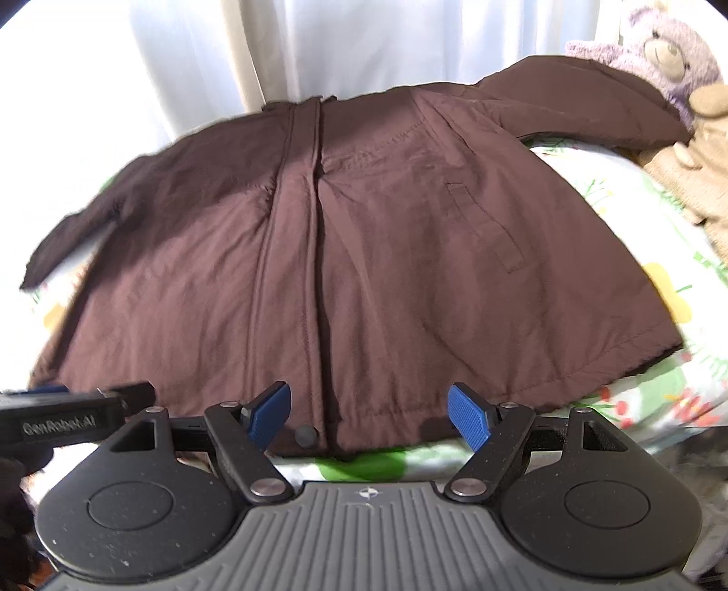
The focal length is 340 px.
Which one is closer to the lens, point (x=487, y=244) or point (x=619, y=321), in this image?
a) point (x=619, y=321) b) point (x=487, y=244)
a
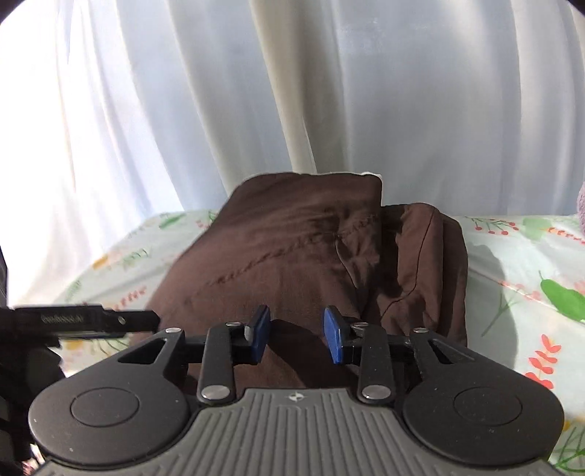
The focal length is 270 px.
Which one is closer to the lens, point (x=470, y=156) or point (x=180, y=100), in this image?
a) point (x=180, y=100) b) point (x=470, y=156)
b
